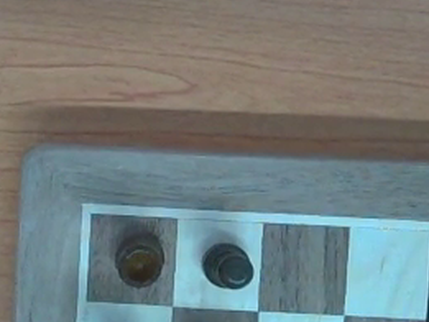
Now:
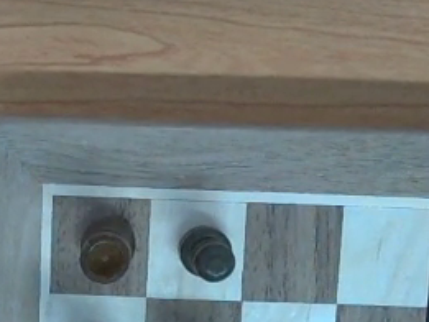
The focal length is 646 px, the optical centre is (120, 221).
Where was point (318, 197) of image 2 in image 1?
[326, 219]
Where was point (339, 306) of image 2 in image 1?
[346, 317]
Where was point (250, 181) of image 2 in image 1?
[266, 204]
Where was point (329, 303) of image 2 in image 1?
[337, 314]
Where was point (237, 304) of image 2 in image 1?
[254, 314]
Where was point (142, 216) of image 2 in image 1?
[170, 233]
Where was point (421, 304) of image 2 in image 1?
[421, 317]
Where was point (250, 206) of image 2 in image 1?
[266, 225]
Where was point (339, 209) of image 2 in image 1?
[345, 230]
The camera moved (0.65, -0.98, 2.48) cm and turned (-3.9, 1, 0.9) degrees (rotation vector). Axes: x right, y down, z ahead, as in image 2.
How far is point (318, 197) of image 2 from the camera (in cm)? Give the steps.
Match in image 1: (326, 219)
Lens distortion: small
Without the rotation = (326, 219) rotated by (3.9, -1, -0.9) degrees = (314, 172)
Disparity in y = 172 - 197 = -25 px
Pixels from centre = 172 - 221 = -49 px
Depth = (focal length * move down - pixels from centre * move ahead) / disparity = (646 * (-0.98) - (-49) * 2.48) / (-25) = (-633.08 - (-121.52)) / (-25) = -511.56 / (-25) = 20.5 cm
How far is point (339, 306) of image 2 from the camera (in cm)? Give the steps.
Match in image 1: (346, 317)
Lens distortion: small
Without the rotation = (346, 317) rotated by (3.9, -1, -0.9) degrees = (333, 269)
Disparity in y = 269 - 306 = -37 px
Pixels from centre = 269 - 221 = 48 px
Depth = (focal length * move down - pixels from centre * move ahead) / disparity = (646 * (-0.98) - 48 * 2.48) / (-37) = (-633.08 - 119.04) / (-37) = -752.12 / (-37) = 20.3 cm
